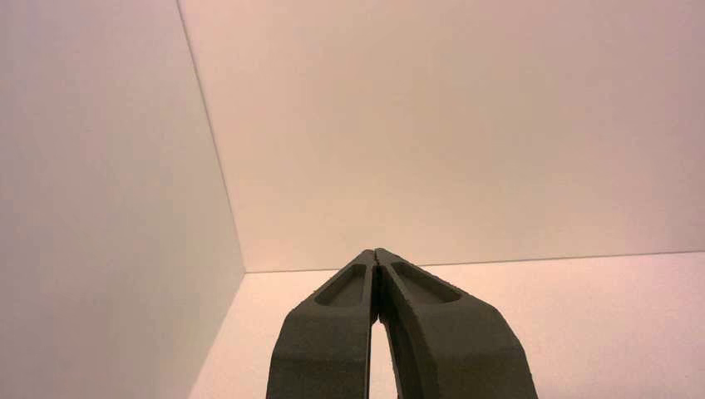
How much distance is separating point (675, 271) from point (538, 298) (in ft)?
0.77

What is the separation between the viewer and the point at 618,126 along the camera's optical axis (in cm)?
52.7

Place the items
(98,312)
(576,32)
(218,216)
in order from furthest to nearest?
1. (218,216)
2. (576,32)
3. (98,312)

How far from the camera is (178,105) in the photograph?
0.48 metres

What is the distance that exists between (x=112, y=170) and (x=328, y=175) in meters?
0.30

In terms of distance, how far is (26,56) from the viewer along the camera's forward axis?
28.6 cm

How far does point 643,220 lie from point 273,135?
0.62 m

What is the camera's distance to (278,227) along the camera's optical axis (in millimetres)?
630

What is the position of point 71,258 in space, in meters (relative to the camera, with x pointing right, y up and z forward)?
(-0.253, -0.053, 0.321)

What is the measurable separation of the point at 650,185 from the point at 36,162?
78.4 cm

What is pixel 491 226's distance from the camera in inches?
24.05

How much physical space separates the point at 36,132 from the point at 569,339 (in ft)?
2.14

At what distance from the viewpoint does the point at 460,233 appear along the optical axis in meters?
0.62

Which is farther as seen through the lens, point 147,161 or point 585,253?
point 585,253

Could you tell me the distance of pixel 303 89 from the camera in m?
0.52

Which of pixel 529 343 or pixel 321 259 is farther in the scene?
pixel 321 259

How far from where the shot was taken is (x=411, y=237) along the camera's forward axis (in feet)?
2.06

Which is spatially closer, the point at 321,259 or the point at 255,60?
the point at 255,60

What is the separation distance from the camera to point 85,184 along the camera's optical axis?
0.34 meters

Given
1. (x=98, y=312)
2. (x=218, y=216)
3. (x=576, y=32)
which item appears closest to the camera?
(x=98, y=312)

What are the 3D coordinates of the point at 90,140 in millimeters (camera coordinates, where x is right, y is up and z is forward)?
(-252, 57, 343)

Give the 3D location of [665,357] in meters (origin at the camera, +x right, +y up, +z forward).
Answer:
(0.406, -0.204, 0.461)

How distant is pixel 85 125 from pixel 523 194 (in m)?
0.59
